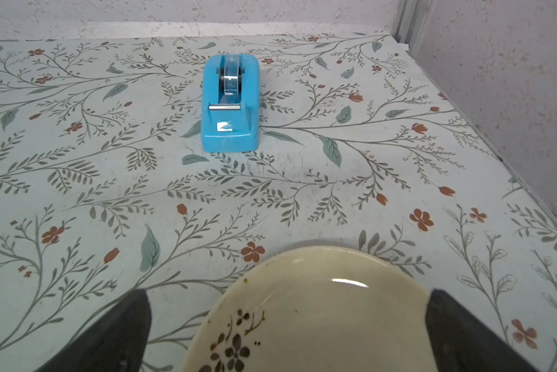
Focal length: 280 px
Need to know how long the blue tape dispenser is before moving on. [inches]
3.5in

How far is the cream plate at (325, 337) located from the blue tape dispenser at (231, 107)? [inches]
6.5in

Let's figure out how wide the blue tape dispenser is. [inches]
2.0in

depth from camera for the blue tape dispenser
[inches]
9.3in

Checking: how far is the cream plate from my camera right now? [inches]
6.3in

